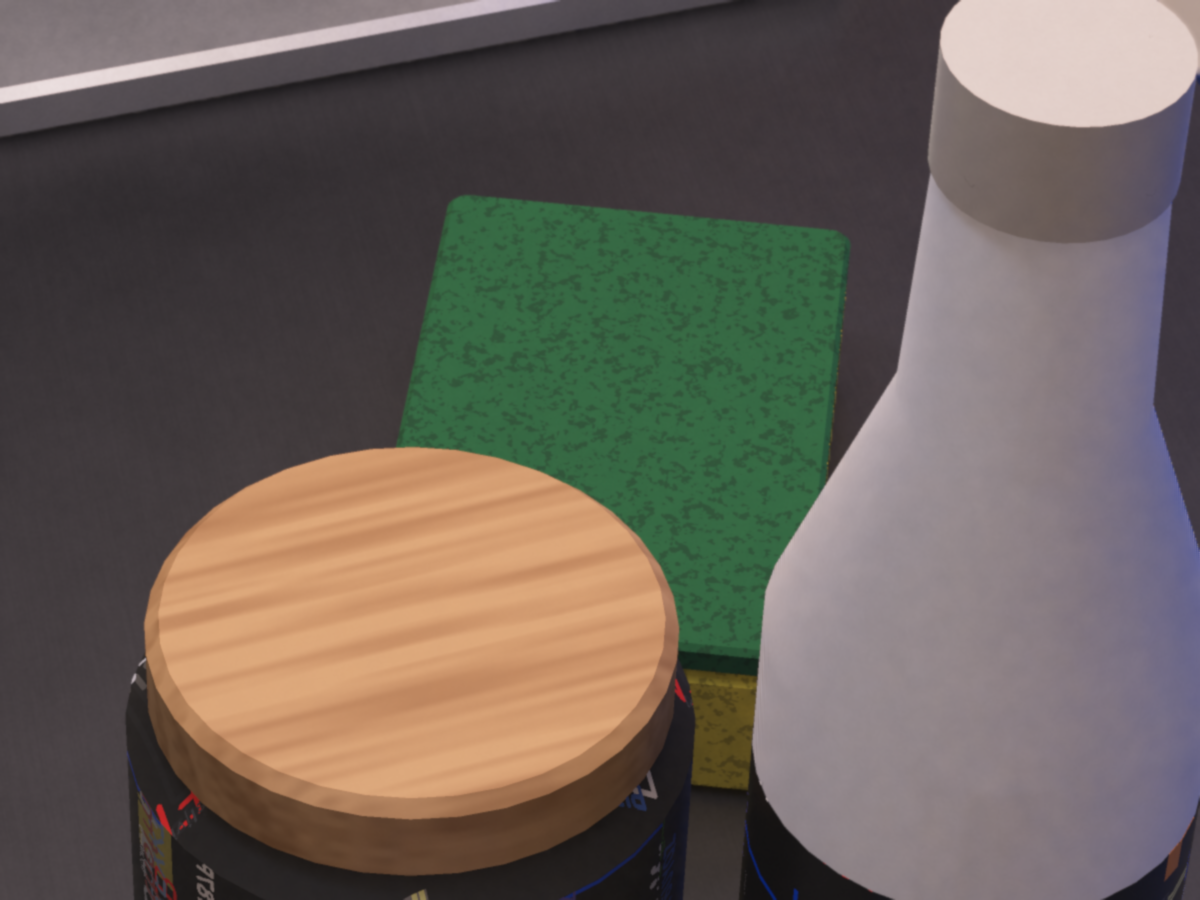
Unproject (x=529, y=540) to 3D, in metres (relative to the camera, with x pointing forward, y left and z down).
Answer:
(0.643, 0.010, 0.013)

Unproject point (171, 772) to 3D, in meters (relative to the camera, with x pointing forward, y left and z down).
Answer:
(0.629, 0.060, 0.045)

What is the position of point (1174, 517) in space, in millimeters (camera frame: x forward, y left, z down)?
(565, -72, 8)

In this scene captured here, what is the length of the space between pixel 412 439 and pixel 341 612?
13.8 cm

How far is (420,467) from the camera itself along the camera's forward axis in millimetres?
654

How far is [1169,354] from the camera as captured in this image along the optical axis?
843 millimetres

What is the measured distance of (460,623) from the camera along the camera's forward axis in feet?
2.07

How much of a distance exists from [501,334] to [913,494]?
242 millimetres

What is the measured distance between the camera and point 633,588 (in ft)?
2.09

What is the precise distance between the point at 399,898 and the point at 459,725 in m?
0.03

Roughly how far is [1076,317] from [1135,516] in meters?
0.04

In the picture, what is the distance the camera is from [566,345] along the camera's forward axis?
2.581 feet

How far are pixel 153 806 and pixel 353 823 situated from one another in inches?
1.46

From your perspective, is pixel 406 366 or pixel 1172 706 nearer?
pixel 1172 706

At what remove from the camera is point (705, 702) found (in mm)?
739

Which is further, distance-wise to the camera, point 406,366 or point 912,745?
point 406,366

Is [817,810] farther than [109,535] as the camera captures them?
No

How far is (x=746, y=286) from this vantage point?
0.80 metres

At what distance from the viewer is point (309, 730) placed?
61.3cm

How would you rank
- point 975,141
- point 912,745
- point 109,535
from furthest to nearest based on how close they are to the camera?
1. point 109,535
2. point 912,745
3. point 975,141

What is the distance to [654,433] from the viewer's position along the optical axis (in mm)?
770

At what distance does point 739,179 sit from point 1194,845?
0.621 feet

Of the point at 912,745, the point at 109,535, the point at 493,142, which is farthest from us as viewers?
the point at 493,142
